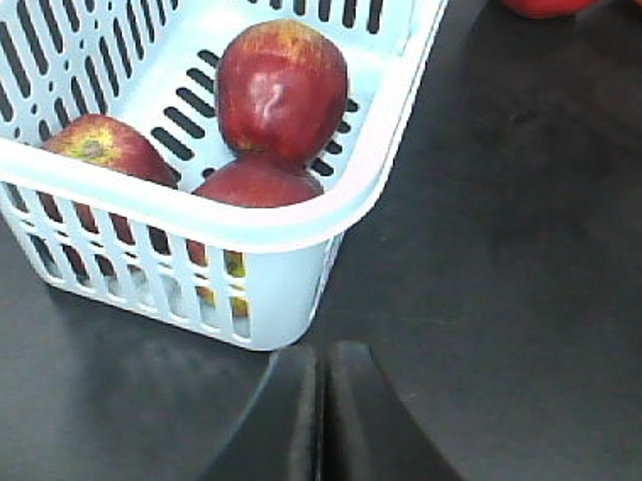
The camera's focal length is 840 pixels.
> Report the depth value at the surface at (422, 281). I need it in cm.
46.1 centimetres
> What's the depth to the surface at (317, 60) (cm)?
45.2 centimetres
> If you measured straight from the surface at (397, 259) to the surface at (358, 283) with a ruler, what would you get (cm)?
2.7 centimetres
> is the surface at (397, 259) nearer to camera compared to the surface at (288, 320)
nope
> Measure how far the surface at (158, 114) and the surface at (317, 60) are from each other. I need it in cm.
11.8 centimetres
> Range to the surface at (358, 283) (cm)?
45.8 centimetres
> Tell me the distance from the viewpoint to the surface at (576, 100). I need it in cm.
54.5 centimetres
